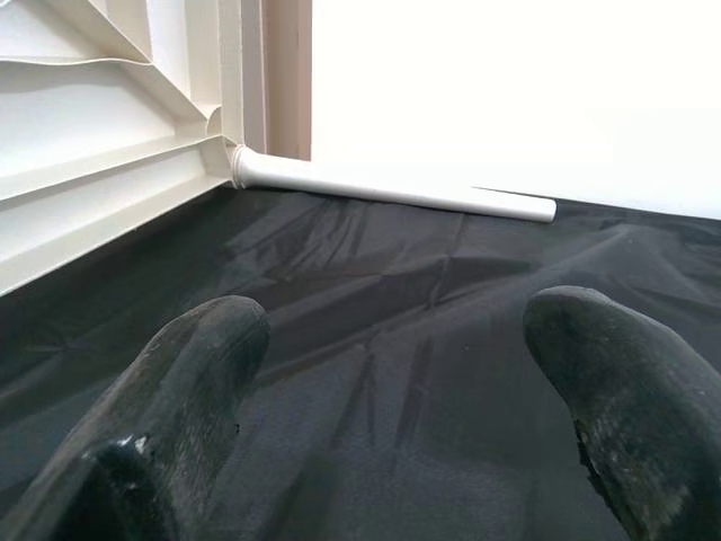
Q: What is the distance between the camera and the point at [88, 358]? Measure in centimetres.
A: ~21 centimetres.
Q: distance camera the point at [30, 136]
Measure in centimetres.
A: ~25 centimetres.
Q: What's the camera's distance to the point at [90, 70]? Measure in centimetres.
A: ~29 centimetres.
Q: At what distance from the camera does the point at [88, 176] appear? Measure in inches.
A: ~12 inches.
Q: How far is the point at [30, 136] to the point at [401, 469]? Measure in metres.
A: ~0.26 metres.
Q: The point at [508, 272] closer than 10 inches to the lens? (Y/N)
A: N.
